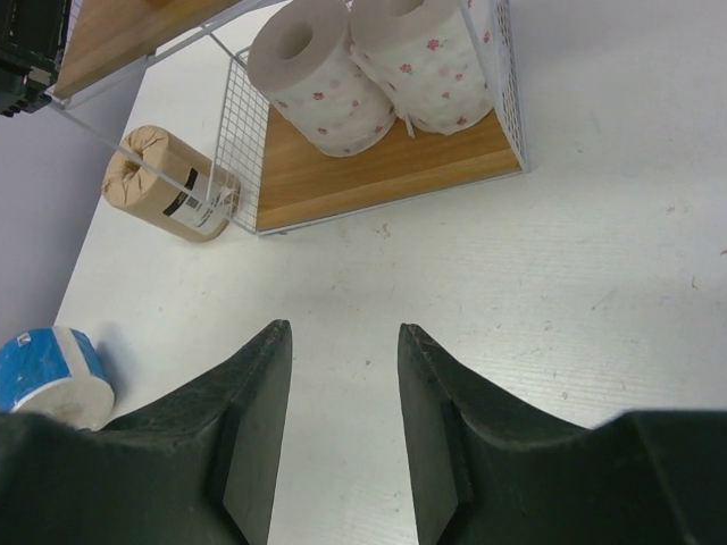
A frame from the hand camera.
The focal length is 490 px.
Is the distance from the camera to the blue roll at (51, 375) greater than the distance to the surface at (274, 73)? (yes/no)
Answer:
yes
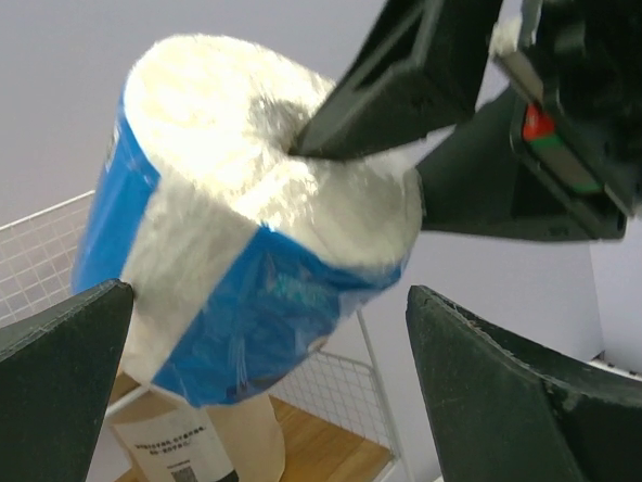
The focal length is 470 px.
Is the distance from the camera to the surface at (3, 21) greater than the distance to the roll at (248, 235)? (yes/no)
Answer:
yes
